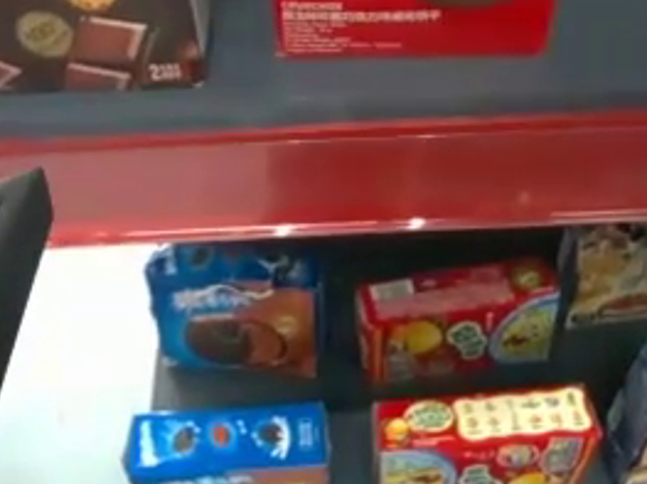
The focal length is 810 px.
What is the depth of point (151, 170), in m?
0.259
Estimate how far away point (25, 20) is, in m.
0.244
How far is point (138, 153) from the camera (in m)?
0.256
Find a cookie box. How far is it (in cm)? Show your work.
Position in the image: (230, 465)
Opposite edges: (126, 473), (328, 460)
Size in the image = sqrt((328 - 126)**2 + (473 - 460)**2) = 202 px
True size ~ 12.7 cm
Distance = focal length * true size / size in the image = 810 * 12.7 / 202 = 50.9 cm
